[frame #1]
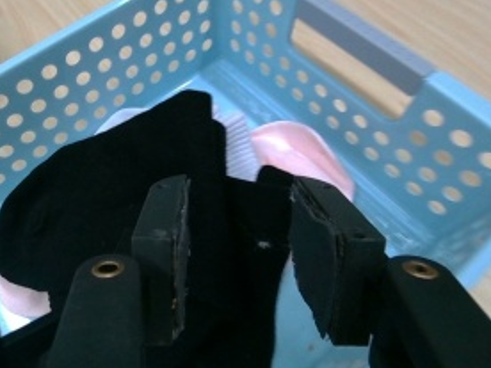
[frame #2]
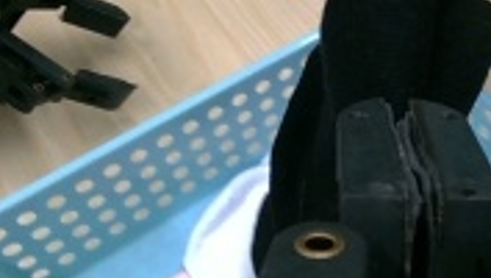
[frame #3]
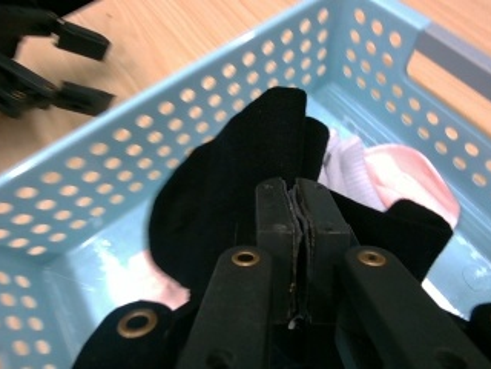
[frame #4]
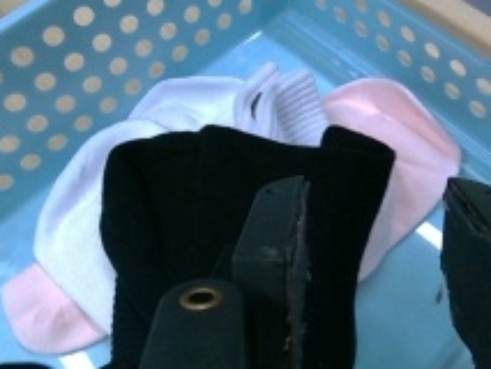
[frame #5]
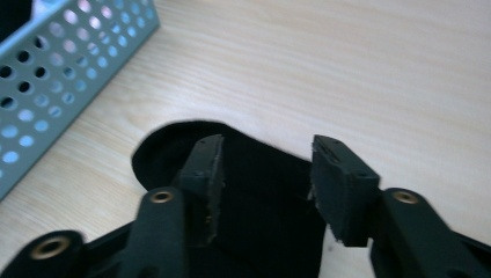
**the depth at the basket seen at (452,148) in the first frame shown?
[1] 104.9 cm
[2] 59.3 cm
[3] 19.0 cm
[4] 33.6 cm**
3

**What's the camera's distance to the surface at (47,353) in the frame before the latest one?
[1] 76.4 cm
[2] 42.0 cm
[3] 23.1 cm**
3

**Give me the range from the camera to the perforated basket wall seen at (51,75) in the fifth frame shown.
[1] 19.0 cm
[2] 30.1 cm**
1

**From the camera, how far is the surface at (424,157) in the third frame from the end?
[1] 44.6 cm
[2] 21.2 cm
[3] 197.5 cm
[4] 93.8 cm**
2

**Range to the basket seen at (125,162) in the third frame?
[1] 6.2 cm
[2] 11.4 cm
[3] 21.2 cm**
3

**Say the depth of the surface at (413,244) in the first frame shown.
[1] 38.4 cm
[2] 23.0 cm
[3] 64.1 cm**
2

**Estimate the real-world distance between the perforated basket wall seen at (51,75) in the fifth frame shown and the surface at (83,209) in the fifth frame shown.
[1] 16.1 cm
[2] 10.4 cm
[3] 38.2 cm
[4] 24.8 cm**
2

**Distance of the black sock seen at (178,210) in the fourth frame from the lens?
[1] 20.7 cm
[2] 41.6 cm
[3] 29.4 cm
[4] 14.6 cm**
1

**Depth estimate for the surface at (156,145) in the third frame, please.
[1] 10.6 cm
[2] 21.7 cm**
2

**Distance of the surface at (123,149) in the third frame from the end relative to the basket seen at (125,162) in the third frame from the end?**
1.1 cm.

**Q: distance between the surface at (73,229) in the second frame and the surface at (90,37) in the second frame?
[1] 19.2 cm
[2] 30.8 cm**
1

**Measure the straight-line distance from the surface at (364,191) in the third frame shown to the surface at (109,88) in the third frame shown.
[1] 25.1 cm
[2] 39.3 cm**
1

